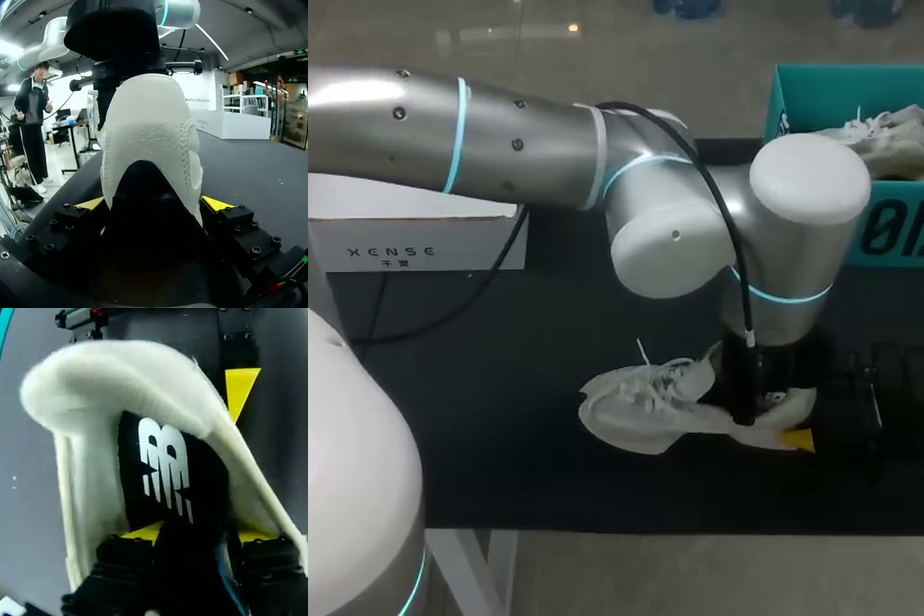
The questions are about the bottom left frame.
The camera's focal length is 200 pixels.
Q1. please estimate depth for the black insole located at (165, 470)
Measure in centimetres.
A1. 11.7 cm

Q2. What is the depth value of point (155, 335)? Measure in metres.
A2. 0.142 m

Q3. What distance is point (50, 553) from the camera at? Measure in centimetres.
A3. 20.9 cm

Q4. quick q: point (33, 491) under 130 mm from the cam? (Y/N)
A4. N

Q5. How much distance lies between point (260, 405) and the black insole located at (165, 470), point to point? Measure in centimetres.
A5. 8.6 cm

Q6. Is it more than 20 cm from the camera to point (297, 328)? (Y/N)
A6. N

